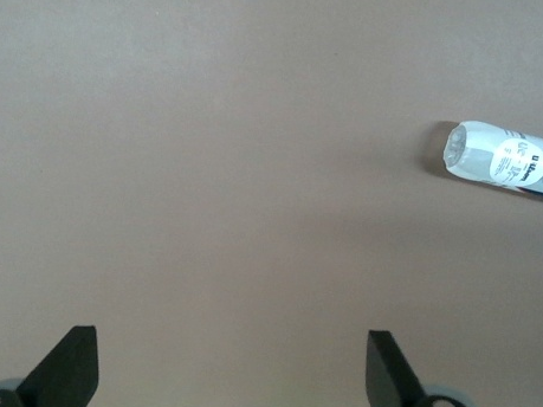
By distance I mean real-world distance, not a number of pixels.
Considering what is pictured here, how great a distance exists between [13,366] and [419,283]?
633mm

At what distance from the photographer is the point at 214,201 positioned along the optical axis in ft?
2.138

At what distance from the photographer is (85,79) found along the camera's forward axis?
0.608 metres

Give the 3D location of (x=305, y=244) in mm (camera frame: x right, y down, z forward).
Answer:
(49, 59, 669)

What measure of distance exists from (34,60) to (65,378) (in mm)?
591

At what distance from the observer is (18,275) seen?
0.673 m

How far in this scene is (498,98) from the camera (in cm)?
62.5

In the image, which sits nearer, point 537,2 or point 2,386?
point 537,2

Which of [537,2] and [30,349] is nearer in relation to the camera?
[537,2]

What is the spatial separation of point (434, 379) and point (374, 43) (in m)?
0.514

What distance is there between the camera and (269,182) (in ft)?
2.122

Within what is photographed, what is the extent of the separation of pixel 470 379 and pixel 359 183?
0.361m

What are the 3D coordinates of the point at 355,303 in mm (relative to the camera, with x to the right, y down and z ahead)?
(125, 148, 693)

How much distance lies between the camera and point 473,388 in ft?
2.396

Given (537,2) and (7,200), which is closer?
(537,2)

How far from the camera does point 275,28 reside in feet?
1.959

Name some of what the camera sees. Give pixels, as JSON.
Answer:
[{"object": "clear tennis ball can", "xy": [532, 166]}]

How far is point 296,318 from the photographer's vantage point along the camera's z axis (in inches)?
27.45
